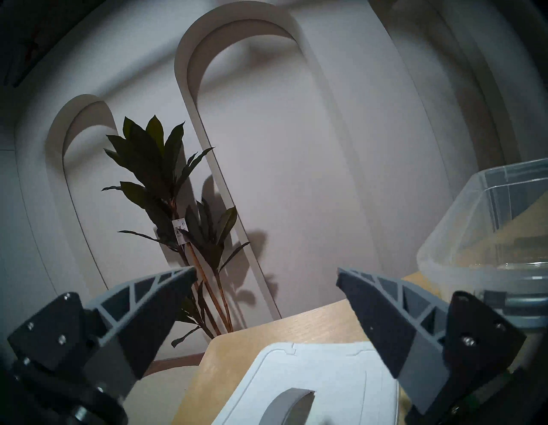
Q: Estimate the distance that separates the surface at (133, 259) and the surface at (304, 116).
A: approximately 1.62m
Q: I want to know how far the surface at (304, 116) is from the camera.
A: approximately 1.30m
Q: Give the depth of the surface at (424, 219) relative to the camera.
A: approximately 1.15m
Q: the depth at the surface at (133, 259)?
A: approximately 1.51m
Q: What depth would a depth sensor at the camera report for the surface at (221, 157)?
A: approximately 1.38m
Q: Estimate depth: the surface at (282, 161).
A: approximately 1.35m
